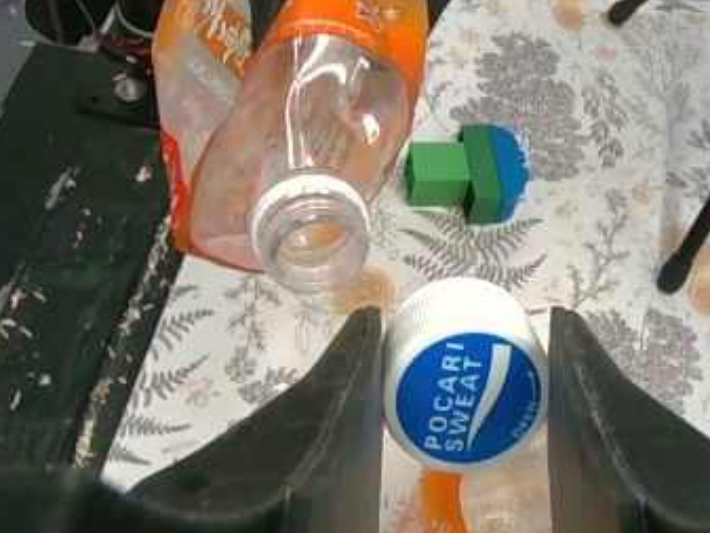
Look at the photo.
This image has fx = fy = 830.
Input: Out of point (x=477, y=437) and point (x=102, y=188), which is closer in?
A: point (x=102, y=188) B: point (x=477, y=437)
Output: B
Input: between point (x=633, y=491) and point (x=72, y=258) which is further from camera
A: point (x=72, y=258) B: point (x=633, y=491)
Output: A
Input: i need the depth for point (x=470, y=228)
A: 35cm B: 57cm
Output: B
Input: What is the distance between the camera and point (x=321, y=331)?
A: 52cm B: 90cm C: 30cm D: 155cm
Output: A
Input: If I'm looking through this camera, how far away is point (x=582, y=93)?
A: 64cm B: 35cm
Output: A
Input: Quick check: how far is point (x=102, y=188) from point (x=477, y=437)?
A: 47cm B: 97cm
Output: A
